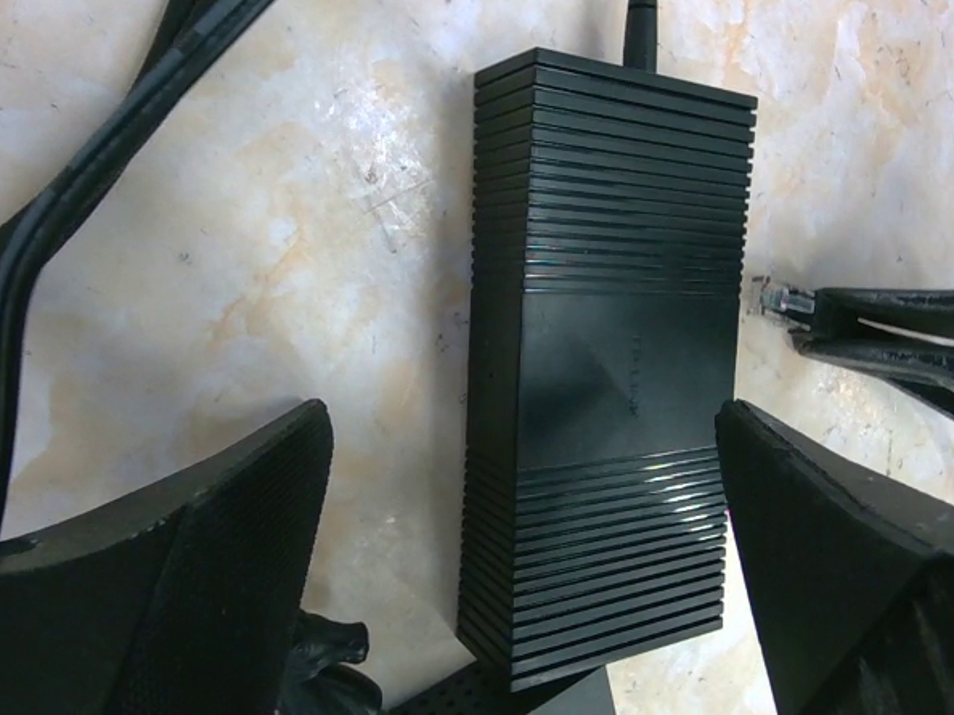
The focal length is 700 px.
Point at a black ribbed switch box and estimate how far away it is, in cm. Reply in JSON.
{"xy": [611, 143], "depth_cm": 15.3}
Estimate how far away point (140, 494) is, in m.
0.10
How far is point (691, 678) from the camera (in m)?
0.22
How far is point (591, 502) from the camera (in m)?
0.16
